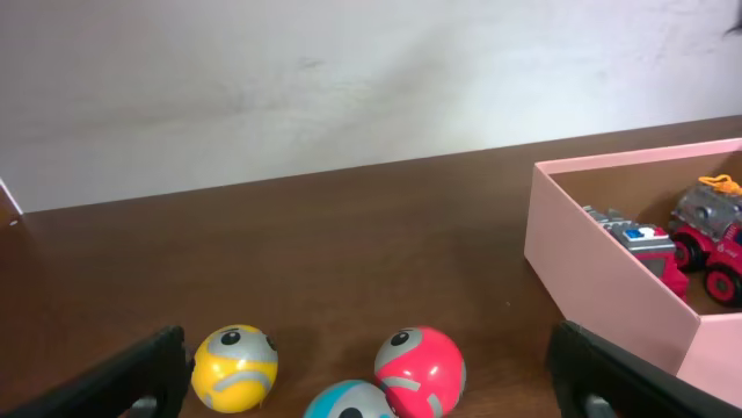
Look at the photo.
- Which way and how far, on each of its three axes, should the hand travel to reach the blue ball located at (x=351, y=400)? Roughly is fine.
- Left 1 cm; down 11 cm; forward 7 cm
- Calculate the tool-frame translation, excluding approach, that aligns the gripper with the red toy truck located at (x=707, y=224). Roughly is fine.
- Right 28 cm; down 7 cm
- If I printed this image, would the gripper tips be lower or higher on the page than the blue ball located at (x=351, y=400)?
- Higher
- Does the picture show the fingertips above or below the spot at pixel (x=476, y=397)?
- Above
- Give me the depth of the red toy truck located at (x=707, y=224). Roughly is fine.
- 31 cm
